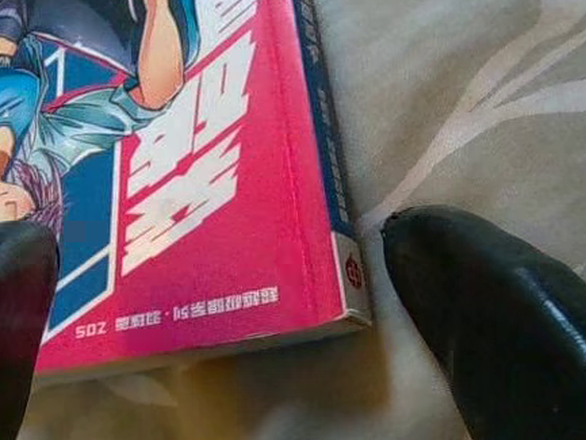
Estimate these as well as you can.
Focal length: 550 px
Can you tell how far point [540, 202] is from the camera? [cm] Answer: Its depth is about 10.0 cm.
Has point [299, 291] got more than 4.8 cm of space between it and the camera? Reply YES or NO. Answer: YES
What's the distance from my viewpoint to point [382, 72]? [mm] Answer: About 121 mm.
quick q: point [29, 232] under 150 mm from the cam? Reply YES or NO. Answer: YES
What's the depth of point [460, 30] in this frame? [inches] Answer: Looks like 4.7 in.
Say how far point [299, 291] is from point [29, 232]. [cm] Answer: It comes to 4.8 cm.
